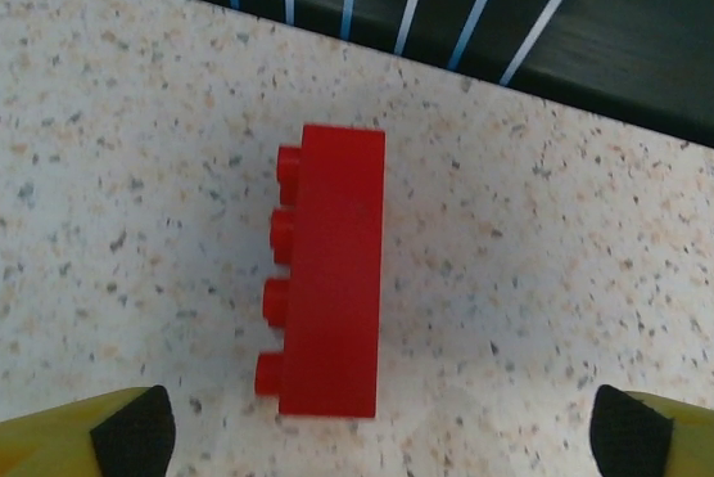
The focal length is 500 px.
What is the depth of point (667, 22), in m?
0.131
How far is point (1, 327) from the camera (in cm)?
12.2
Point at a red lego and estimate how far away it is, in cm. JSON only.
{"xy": [331, 271], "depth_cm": 11.0}
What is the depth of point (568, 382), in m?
0.137
